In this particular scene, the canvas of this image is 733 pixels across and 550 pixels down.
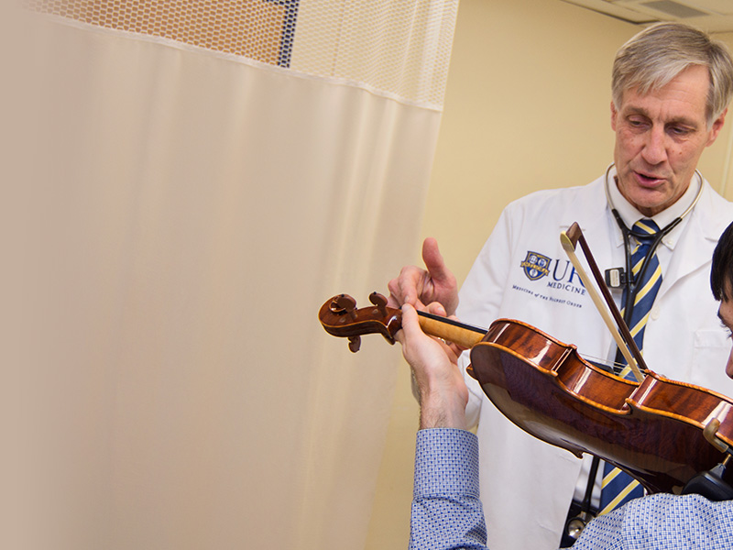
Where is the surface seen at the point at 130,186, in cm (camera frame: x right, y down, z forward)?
(-38, -14, 172)

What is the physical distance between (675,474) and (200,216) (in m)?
1.03

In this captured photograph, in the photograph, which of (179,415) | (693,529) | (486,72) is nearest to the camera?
(693,529)

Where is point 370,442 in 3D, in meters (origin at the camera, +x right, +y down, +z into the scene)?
(0.01, 0.34, 2.10)

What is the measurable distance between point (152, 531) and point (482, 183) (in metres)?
1.65

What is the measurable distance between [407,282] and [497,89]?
69.1 inches

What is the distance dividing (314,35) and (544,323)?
0.67m

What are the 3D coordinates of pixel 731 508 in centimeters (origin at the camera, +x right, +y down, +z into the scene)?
(28, 18, 75)

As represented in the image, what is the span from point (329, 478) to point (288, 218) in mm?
540

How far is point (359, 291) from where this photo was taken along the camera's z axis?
1985 millimetres

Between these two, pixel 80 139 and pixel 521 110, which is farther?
pixel 521 110

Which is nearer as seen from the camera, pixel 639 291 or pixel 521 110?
pixel 639 291

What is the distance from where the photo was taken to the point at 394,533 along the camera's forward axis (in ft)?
9.68

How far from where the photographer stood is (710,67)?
5.15 feet

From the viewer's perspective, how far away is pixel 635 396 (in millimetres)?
1006

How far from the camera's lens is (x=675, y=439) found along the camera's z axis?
3.21 feet

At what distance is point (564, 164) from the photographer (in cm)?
329

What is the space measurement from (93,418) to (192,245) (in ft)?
1.08

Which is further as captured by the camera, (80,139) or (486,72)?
(486,72)

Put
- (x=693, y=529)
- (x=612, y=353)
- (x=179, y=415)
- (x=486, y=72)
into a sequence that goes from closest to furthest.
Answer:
(x=693, y=529) < (x=612, y=353) < (x=179, y=415) < (x=486, y=72)

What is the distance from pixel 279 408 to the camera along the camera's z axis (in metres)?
1.93

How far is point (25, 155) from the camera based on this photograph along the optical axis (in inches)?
30.0

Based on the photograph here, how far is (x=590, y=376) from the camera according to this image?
107 centimetres
